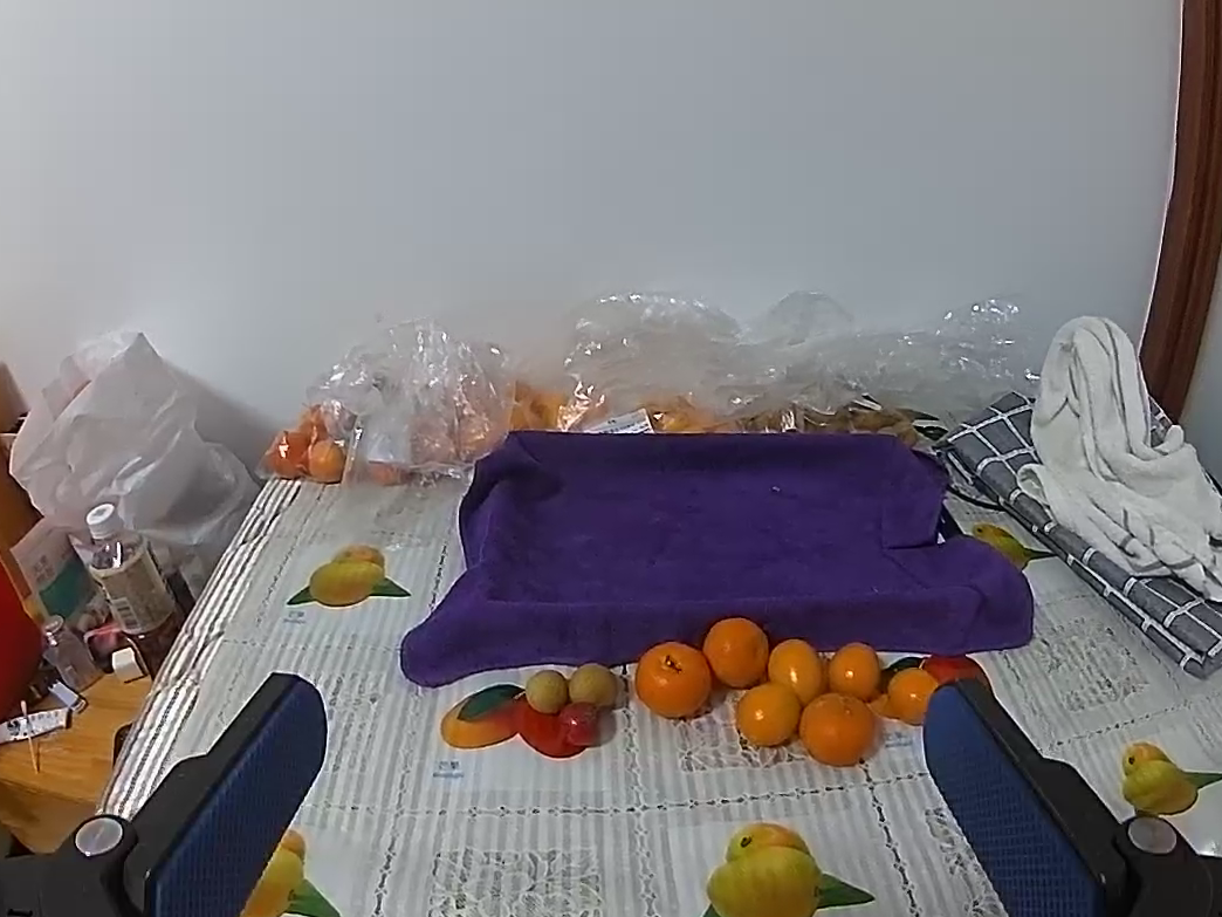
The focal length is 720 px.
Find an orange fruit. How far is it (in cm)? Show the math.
Pixel: (673, 675)
Opposite edges: (636, 670), (709, 688)
Apparent span = √((709 − 636)² + (688 − 670)²) = 75 px
Real span ≈ 4.1 cm
Distance from the camera = focal length × real span / apparent span = 720 × 4.1 / 75 = 39.4 cm
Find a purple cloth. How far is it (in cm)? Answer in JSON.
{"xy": [602, 548], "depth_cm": 51.0}
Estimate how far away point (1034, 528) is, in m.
0.516
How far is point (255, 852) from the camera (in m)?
0.080
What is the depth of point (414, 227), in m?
0.618
